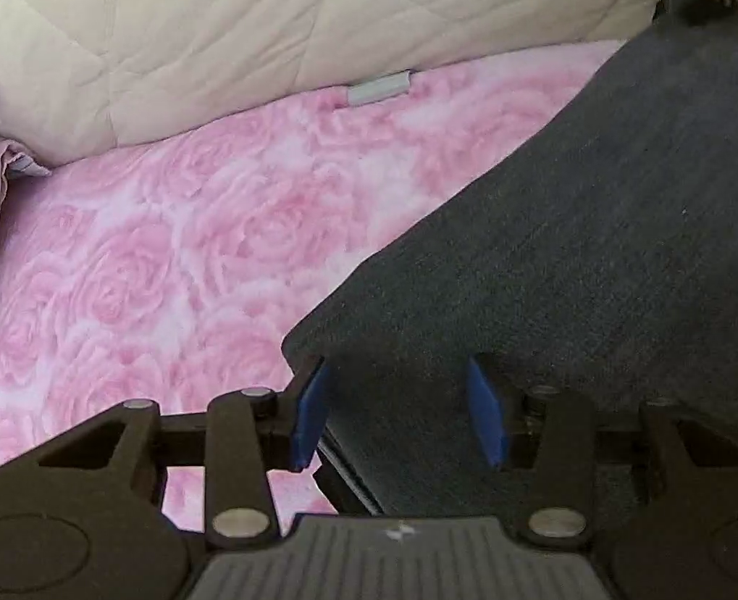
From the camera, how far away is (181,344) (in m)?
0.328

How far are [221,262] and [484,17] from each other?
0.753ft

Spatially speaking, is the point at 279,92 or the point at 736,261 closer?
the point at 736,261

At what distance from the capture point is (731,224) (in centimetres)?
15.0

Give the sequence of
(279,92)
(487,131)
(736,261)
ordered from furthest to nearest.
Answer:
(279,92)
(487,131)
(736,261)

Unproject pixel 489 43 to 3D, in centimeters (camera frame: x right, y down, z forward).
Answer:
(7.5, -16.3, 31.0)

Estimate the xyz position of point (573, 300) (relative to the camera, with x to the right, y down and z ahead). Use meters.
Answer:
(0.061, 0.001, 0.154)

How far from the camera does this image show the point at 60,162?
520 millimetres

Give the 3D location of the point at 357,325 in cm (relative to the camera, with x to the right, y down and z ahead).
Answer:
(-0.4, 0.8, 16.6)

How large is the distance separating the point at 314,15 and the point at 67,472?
329 mm

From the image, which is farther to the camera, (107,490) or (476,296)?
(476,296)

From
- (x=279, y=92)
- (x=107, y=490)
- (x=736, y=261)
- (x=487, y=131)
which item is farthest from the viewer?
(x=279, y=92)

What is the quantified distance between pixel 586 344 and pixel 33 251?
1.671 ft

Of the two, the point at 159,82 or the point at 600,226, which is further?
the point at 159,82

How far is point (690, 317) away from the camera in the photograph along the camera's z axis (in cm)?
14.5

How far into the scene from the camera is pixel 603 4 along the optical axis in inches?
10.33

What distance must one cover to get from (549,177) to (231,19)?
278 millimetres

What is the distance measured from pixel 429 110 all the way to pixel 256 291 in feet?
0.515

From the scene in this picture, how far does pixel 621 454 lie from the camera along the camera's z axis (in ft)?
0.303

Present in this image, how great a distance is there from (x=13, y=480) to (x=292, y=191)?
0.295 metres

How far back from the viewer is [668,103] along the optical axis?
0.173 metres

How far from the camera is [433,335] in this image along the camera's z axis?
0.158m

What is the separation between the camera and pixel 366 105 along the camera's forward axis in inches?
13.98
